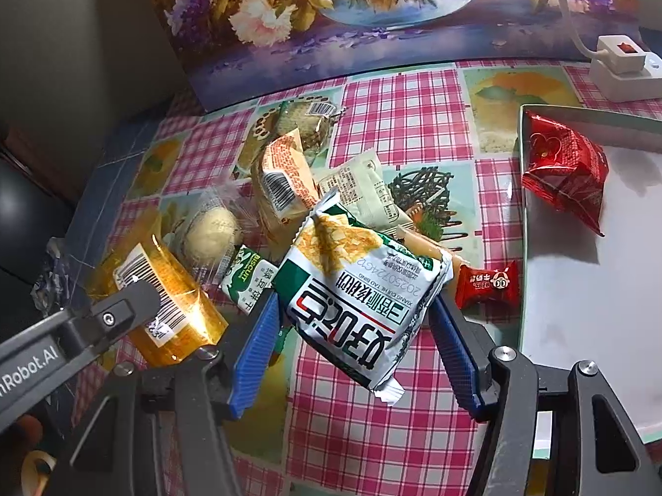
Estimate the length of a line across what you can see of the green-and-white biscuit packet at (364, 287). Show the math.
True size ≈ 5.2 cm
Edges: (324, 357), (392, 239)
Apparent size = √((392 − 324)² + (357 − 239)²) = 136 px
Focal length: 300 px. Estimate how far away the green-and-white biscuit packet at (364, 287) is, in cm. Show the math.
Distance = focal length × true size ÷ apparent size = 300 × 5.2 ÷ 136 = 11.5 cm
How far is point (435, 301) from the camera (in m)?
0.108
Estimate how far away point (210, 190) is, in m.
0.245
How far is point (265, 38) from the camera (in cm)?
30.9
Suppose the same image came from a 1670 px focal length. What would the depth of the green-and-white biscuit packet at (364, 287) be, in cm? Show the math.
Distance = focal length × true size ÷ apparent size = 1670 × 5.2 ÷ 136 = 63.9 cm
